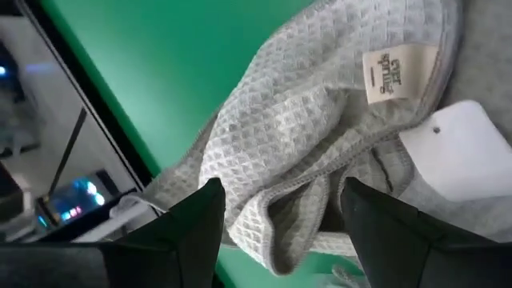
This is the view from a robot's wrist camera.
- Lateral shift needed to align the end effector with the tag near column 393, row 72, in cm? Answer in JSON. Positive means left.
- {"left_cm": -5.0}
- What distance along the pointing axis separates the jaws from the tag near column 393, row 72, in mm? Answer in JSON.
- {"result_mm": 22}
